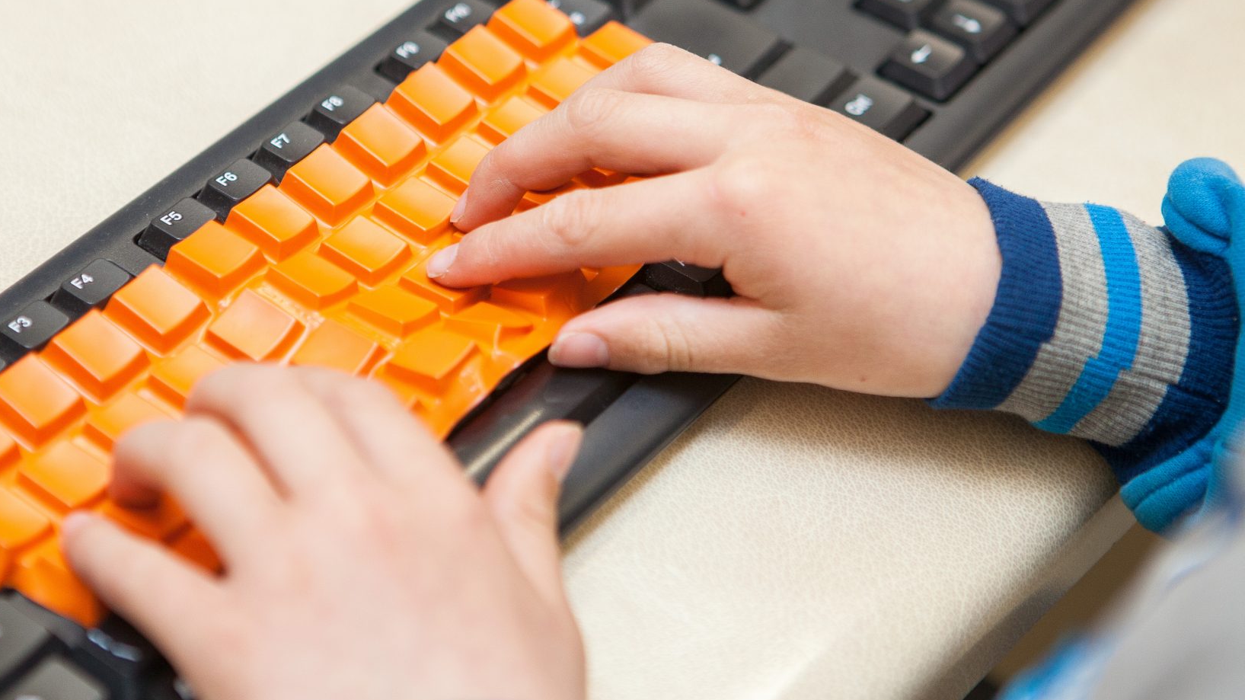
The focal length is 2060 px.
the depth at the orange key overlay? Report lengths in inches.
~18.1 inches
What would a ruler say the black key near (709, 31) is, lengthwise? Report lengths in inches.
~1.5 inches
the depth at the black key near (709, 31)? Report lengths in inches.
~21.3 inches
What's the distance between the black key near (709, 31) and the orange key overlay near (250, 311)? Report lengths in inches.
~6.1 inches
